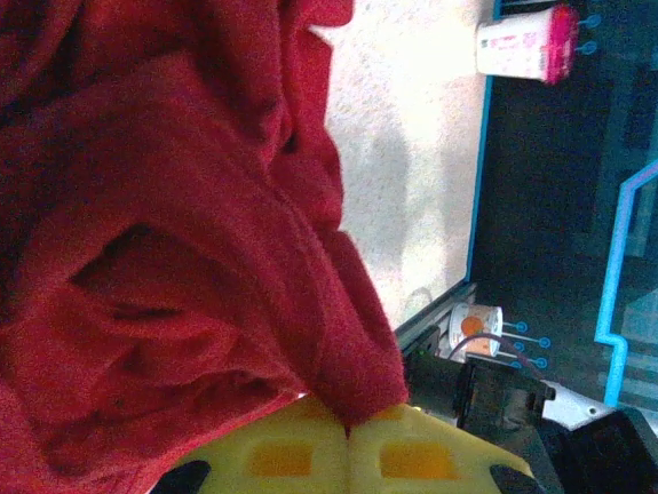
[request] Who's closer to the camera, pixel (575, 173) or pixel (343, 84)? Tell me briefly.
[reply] In the comparison between pixel (575, 173) and pixel (343, 84), the closer to the camera is pixel (343, 84).
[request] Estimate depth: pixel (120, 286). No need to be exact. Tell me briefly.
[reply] Pixel (120, 286) lies at roughly 12 centimeters from the camera.
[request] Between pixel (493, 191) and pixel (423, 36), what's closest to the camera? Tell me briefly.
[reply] Between pixel (423, 36) and pixel (493, 191), the nearer to the camera turns out to be pixel (423, 36).
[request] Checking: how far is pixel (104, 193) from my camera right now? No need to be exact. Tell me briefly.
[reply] The camera sees pixel (104, 193) at a depth of 11 centimeters.
